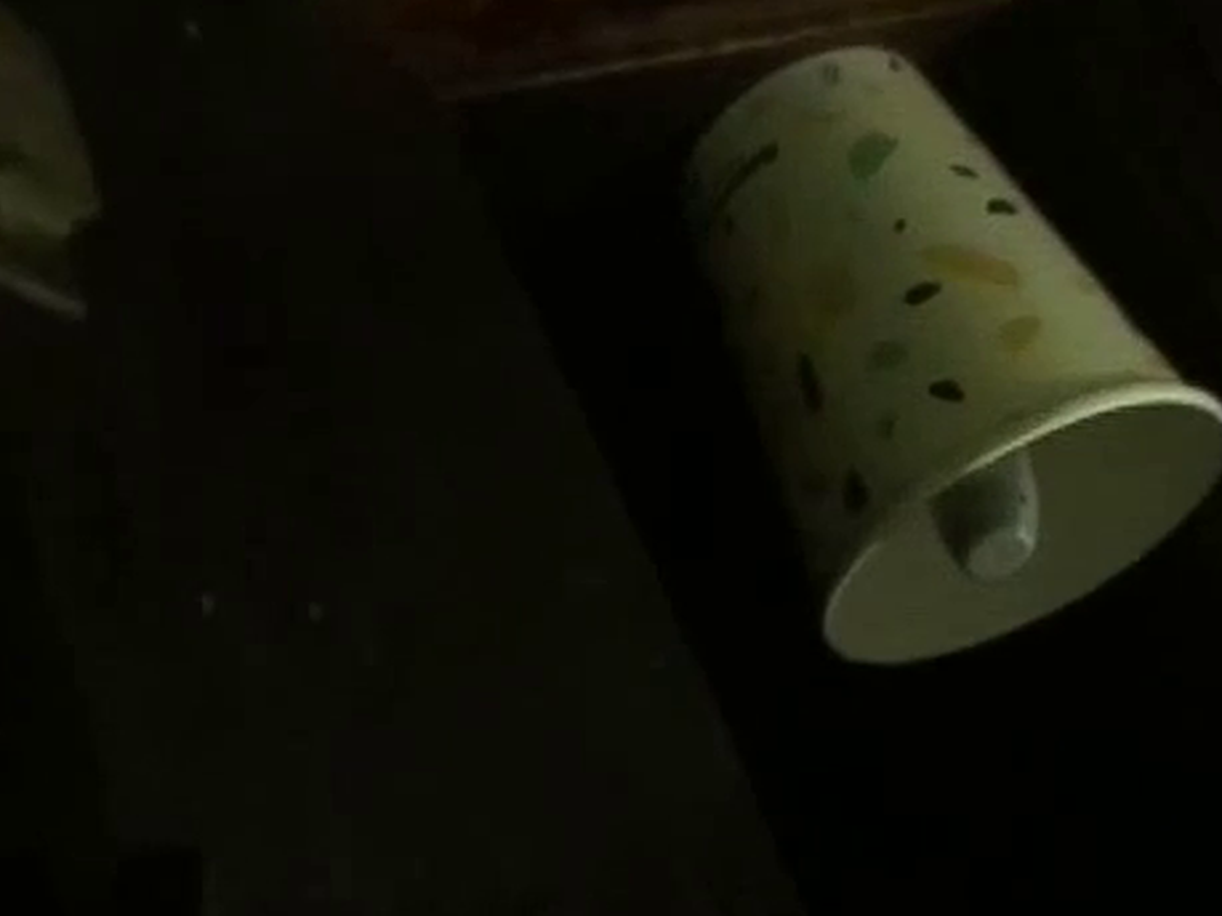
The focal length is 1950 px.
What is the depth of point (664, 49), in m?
0.40
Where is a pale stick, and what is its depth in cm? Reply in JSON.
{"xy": [994, 520], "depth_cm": 35.9}
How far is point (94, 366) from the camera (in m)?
0.21
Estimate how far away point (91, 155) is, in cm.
23.9
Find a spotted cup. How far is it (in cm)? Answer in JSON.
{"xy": [930, 334], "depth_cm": 37.5}
